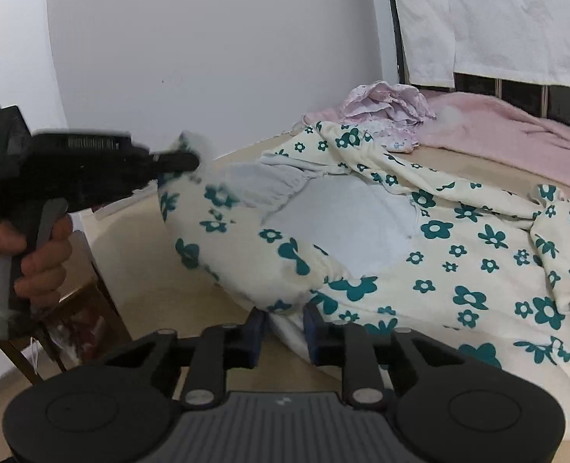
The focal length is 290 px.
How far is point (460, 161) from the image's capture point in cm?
36.9

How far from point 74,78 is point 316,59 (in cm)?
54.6

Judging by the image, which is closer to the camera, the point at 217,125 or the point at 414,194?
the point at 414,194

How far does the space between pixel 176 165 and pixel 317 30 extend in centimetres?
62.7

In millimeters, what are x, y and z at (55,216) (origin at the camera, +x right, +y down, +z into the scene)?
(-183, -15, 176)

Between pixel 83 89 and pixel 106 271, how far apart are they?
0.985ft

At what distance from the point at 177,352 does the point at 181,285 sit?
0.486 ft

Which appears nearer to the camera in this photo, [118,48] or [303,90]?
[118,48]

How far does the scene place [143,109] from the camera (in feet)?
1.341

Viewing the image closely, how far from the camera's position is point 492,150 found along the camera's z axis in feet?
1.219

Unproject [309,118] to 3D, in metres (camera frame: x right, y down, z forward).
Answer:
(0.056, -0.260, 0.629)

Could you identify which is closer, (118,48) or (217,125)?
(118,48)

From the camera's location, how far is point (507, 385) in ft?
0.155

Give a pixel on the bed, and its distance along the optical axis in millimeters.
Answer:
[162, 291], 217 millimeters

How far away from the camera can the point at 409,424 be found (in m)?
0.044

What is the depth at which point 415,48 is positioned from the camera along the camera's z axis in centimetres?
56.0

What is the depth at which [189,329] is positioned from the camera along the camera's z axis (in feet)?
0.583

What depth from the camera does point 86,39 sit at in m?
0.294
